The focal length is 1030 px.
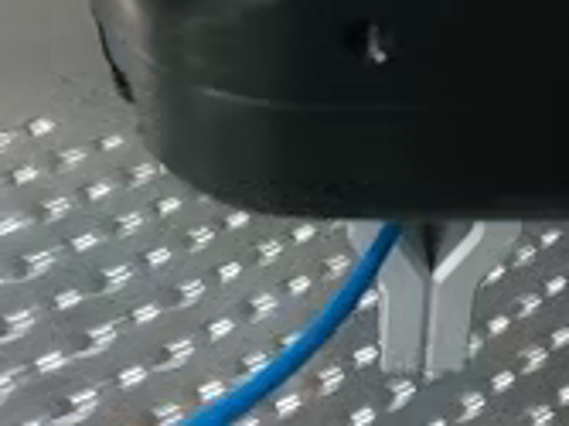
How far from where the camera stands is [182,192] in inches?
11.98

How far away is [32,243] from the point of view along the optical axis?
0.916ft

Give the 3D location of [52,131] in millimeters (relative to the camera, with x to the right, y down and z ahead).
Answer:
(-67, -23, 309)

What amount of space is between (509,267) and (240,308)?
0.09 m

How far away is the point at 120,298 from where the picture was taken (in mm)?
273

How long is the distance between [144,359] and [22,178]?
0.230ft

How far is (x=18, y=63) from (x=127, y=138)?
0.04 meters

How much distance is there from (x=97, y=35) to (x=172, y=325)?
0.12 m

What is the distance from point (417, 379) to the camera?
0.902 feet

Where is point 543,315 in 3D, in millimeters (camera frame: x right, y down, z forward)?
(77, 30, 301)

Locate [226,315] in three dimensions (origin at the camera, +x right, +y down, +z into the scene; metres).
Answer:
(-0.016, 0.027, 0.277)

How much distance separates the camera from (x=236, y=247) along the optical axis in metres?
0.29

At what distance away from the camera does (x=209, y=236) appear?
29.5 centimetres

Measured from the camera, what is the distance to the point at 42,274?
27.3cm

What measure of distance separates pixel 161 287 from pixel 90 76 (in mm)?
85

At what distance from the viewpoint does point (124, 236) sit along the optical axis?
0.944 ft

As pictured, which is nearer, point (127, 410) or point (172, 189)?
point (127, 410)

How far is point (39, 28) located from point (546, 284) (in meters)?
0.18

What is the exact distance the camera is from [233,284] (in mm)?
284
